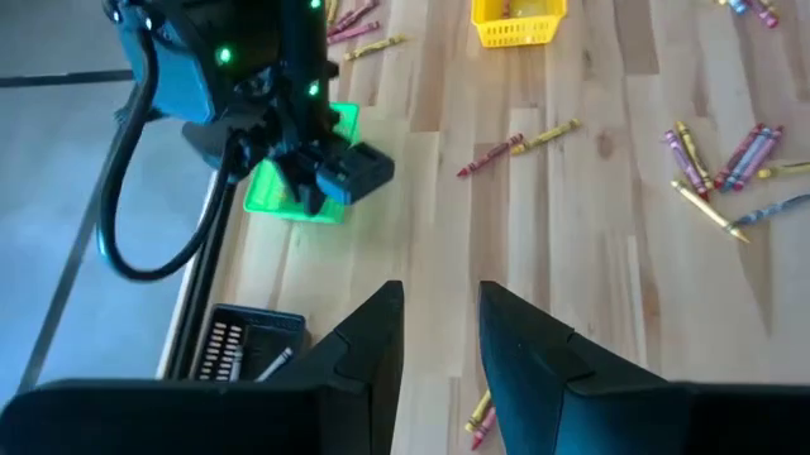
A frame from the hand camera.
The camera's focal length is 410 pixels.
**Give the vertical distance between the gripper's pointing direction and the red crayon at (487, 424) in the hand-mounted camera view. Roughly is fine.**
down 259 millimetres

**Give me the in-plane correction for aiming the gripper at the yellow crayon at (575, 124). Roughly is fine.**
right 189 millimetres, up 8 millimetres

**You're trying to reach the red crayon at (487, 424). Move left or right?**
right

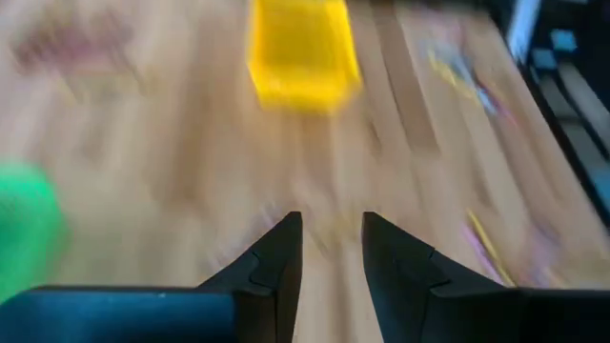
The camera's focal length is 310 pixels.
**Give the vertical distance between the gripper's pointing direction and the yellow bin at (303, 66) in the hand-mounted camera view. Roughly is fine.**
up 51 millimetres

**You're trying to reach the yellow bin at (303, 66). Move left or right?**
left

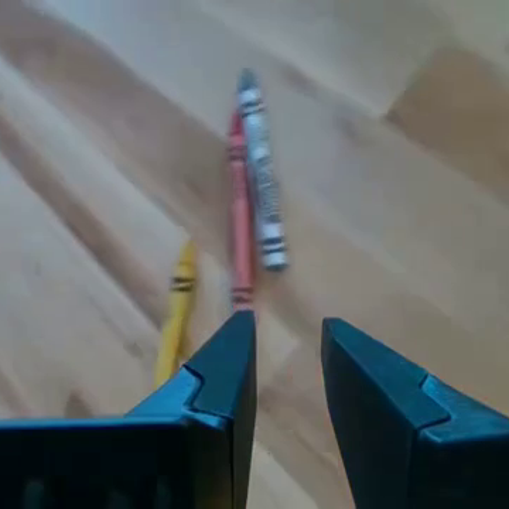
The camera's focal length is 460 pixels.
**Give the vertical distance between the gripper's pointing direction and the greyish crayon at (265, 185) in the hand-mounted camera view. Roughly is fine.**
up 14 millimetres

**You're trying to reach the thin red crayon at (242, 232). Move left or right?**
left

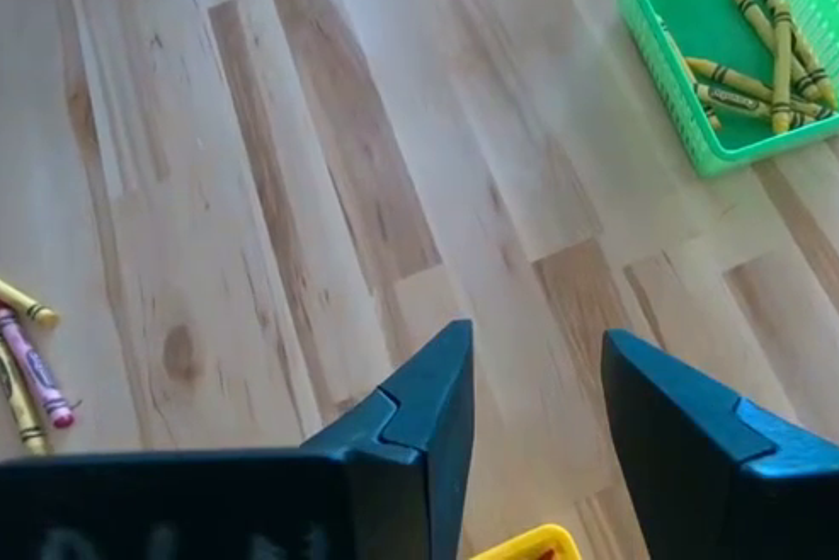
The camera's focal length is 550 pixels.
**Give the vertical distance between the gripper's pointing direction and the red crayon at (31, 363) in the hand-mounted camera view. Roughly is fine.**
down 107 millimetres

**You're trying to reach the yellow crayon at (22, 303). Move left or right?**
left

